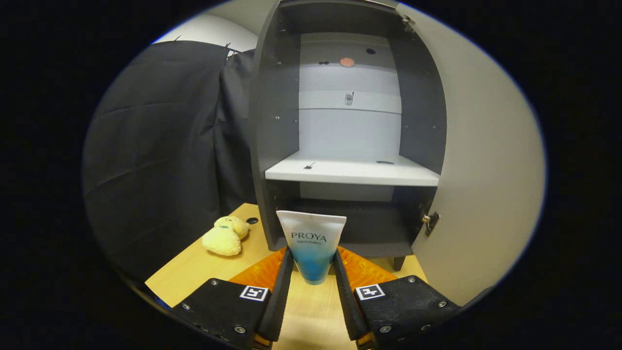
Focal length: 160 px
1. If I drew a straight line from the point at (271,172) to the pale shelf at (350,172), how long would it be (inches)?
1.8 in
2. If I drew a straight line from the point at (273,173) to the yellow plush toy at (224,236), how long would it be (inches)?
4.4 in
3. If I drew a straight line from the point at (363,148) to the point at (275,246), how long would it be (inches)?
5.6 in
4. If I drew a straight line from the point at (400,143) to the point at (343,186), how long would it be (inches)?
3.5 in
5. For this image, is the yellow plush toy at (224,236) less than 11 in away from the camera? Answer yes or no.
Yes
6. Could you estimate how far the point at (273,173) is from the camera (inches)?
3.6 in
